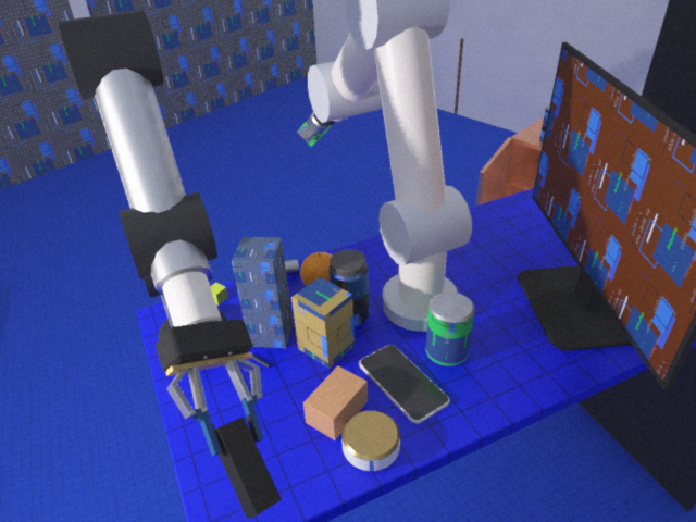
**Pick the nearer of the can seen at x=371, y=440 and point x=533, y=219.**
The can seen at x=371, y=440.

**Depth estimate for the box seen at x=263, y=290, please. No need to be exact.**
About 90 cm.

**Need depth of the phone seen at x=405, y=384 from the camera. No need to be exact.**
About 90 cm.

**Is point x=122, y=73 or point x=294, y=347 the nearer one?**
Point x=122, y=73.

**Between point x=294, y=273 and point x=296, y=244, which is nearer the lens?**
Point x=294, y=273.

